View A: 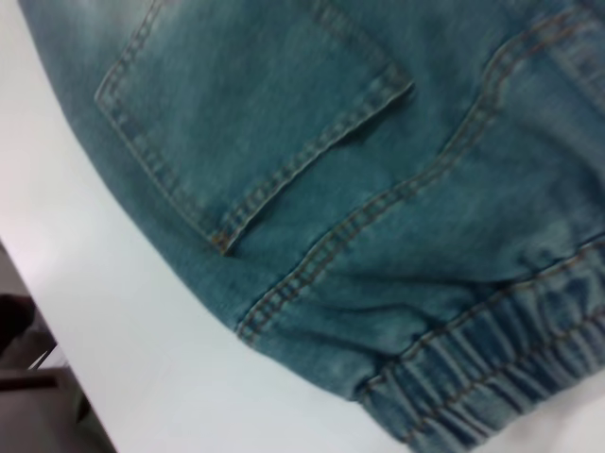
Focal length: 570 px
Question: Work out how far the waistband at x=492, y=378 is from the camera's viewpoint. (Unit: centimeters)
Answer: 22.1 centimetres

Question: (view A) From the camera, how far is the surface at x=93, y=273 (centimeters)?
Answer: 29.3 centimetres

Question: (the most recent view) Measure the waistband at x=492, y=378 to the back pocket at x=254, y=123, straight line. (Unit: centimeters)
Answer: 15.3 centimetres

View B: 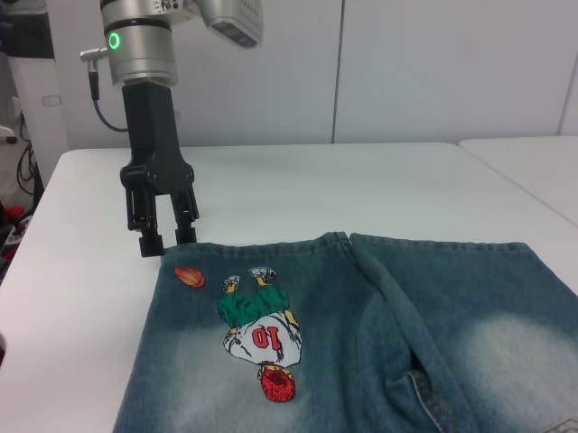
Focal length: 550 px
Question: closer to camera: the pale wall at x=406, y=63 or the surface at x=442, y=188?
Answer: the surface at x=442, y=188

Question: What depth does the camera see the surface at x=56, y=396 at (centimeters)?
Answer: 37.0 centimetres

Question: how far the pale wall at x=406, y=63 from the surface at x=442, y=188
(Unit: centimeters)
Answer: 22.7 centimetres

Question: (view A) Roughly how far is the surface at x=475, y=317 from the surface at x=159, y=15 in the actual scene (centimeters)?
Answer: 22.2 centimetres

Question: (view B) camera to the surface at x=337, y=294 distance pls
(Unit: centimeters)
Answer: 48.1 centimetres

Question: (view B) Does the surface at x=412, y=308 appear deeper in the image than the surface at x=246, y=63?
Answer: nope

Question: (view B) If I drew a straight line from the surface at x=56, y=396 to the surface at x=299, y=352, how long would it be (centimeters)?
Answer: 17.0 centimetres

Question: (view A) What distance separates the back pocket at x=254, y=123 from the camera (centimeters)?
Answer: 27.3 centimetres

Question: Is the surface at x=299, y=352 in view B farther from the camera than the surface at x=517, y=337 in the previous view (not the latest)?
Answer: yep

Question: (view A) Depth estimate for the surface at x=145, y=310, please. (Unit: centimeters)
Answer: 28.0 centimetres

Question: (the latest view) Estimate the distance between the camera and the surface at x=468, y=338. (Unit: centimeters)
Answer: 43.1 centimetres

